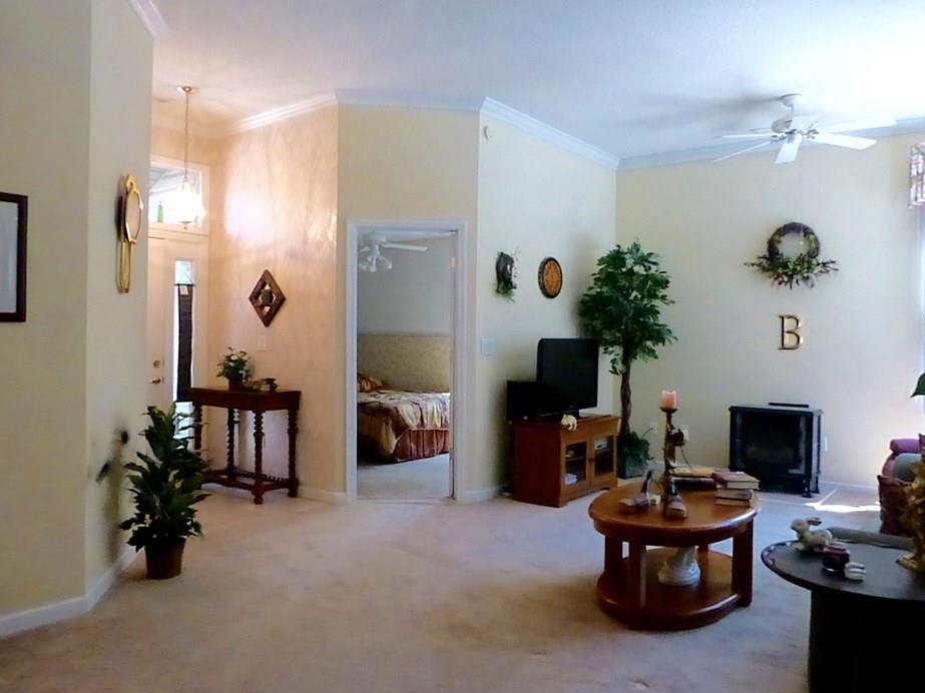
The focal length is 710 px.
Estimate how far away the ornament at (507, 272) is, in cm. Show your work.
Endpoints: (505, 252), (506, 298)
Actual size ≈ 36.6 cm
Size in the image = √((506 − 505)² + (298 − 252)²) = 46 px
Depth = focal length × actual size / size in the image = 710 × 36.6 / 46 = 564.9 cm
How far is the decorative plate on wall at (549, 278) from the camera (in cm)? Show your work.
Endpoints: (550, 256), (550, 299)
Actual size ≈ 36.9 cm
Size in the image = 299 − 256 = 43 px
Depth = focal length × actual size / size in the image = 710 × 36.9 / 43 = 609.3 cm
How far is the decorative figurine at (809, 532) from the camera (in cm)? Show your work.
Endpoints: (794, 534), (832, 534)
Actual size ≈ 14.5 cm
Size in the image = 832 − 794 = 38 px
Depth = focal length × actual size / size in the image = 710 × 14.5 / 38 = 270.9 cm
